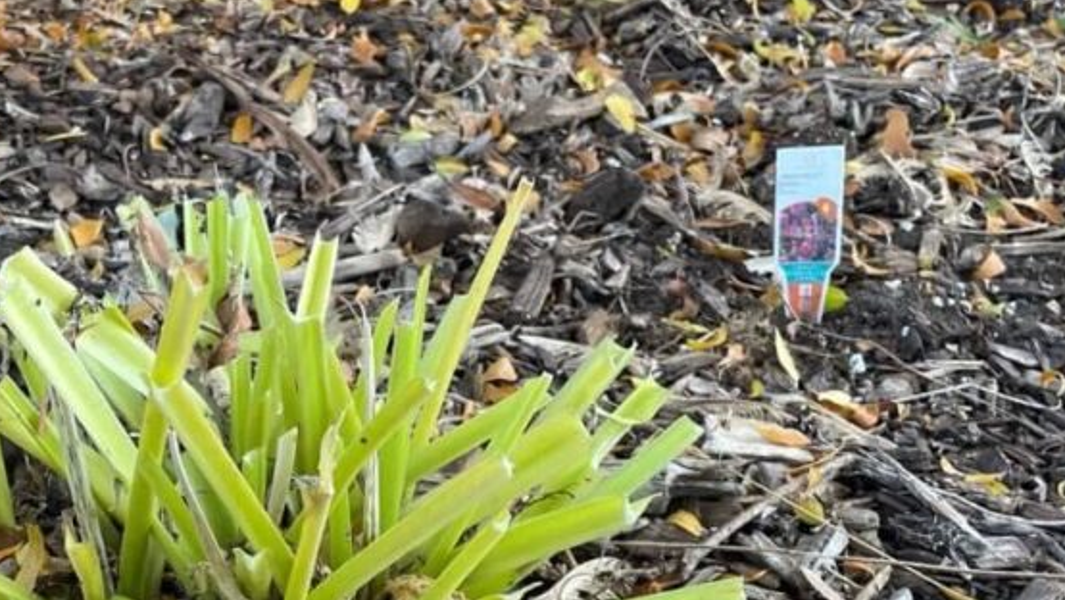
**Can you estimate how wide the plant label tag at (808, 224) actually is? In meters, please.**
roughly 0.037 meters

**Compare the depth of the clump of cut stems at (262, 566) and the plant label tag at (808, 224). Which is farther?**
the plant label tag

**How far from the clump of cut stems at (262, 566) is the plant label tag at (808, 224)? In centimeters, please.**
roughly 49.2 centimeters

